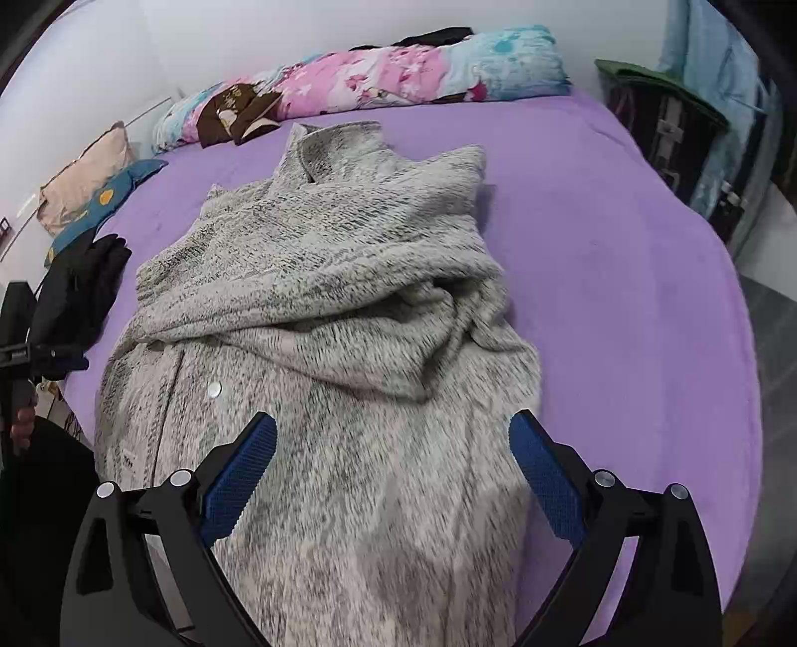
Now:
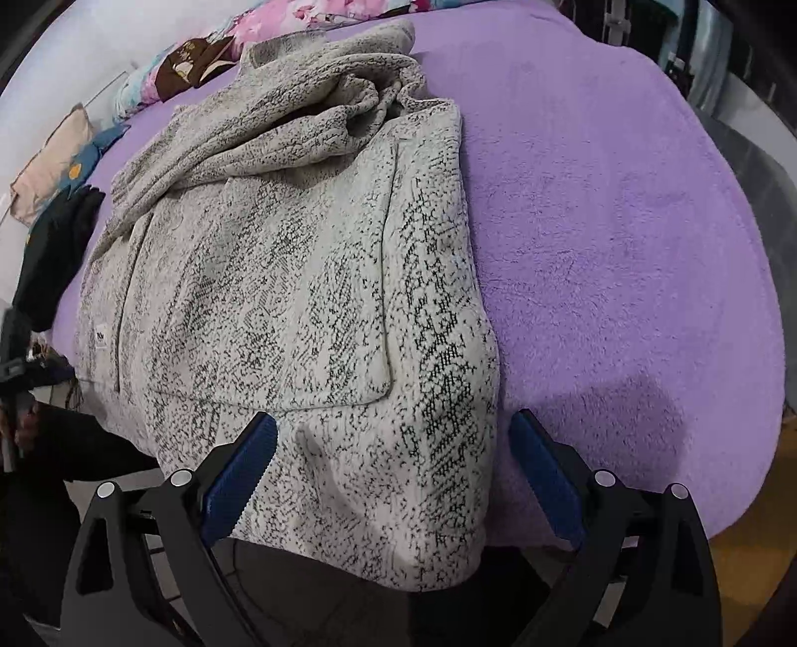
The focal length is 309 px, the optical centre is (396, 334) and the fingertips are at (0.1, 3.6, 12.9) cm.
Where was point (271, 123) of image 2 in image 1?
[327, 316]
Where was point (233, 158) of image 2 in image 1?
[281, 351]
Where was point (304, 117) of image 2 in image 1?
[367, 328]
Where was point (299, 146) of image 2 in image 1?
[362, 375]
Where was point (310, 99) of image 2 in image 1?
[375, 301]
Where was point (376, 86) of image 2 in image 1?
[453, 295]
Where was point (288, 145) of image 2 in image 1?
[349, 369]
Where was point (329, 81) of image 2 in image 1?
[400, 287]
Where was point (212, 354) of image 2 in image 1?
[276, 574]
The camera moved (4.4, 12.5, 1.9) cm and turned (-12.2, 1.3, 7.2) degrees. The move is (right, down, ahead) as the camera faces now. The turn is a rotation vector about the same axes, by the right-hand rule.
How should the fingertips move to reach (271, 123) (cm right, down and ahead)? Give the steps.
In image 1: (327, 316)
Lens distortion: too large to triangulate
Depth by eye ≈ 20.3 cm
Right of the camera ≈ -10.8 cm
Down from the camera ≈ -18.2 cm
From the fingertips = (right, down, depth) − fingertips = (-10.8, -18.2, 20.3) − (0.1, 3.6, 12.9) = (-10.9, -21.8, 7.4) cm
Is that point where the fingertips would close? no
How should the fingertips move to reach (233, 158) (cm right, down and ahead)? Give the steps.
In image 1: (281, 351)
Lens distortion: too large to triangulate
Depth by eye ≈ 20.3 cm
Right of the camera ≈ -13.9 cm
Down from the camera ≈ -15.0 cm
From the fingertips = (right, down, depth) − fingertips = (-13.9, -15.0, 20.3) − (0.1, 3.6, 12.9) = (-14.0, -18.6, 7.4) cm
Is that point where the fingertips would close? no
